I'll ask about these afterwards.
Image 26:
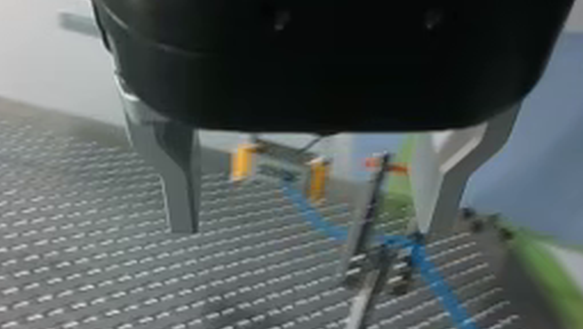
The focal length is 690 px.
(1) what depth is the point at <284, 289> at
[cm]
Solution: 49 cm
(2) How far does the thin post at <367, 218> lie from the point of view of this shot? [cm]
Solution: 29 cm
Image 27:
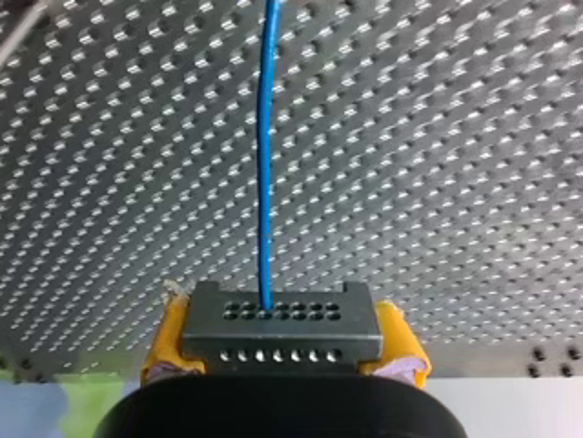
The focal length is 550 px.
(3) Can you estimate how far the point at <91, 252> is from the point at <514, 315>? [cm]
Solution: 35 cm
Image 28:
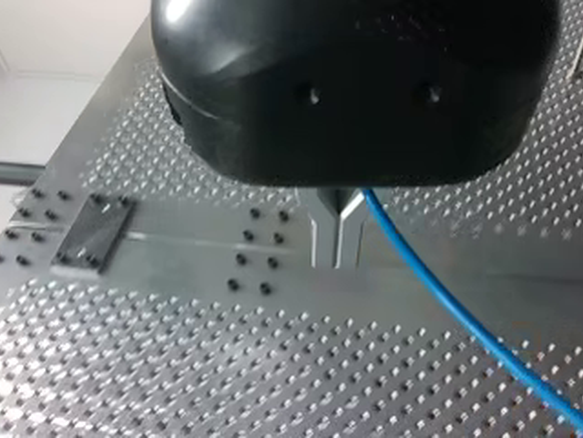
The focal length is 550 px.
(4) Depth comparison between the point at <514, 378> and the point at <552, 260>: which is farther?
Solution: The point at <552, 260>
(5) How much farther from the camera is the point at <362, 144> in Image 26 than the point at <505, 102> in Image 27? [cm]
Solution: 64 cm
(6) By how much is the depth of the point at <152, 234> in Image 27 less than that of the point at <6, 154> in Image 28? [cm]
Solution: 138 cm
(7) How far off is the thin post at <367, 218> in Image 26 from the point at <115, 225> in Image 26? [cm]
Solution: 27 cm
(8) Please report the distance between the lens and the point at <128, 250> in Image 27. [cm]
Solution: 43 cm
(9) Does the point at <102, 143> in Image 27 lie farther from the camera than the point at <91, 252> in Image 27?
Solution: No
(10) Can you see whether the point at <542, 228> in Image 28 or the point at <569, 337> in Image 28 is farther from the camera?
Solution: The point at <542, 228> in Image 28
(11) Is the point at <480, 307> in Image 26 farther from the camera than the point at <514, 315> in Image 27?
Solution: Yes
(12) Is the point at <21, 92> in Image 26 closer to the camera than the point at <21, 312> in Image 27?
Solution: No
